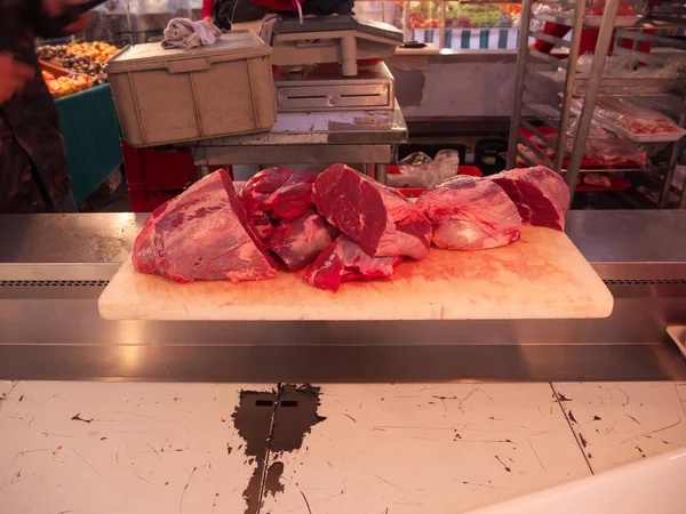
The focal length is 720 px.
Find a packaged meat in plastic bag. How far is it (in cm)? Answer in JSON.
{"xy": [630, 118], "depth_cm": 251.5}
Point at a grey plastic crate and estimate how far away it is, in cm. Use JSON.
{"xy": [193, 90], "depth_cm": 196.9}
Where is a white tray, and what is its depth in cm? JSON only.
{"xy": [587, 19], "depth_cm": 242.3}
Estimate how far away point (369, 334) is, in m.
1.54
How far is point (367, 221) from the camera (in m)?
1.36
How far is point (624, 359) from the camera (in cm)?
150.0
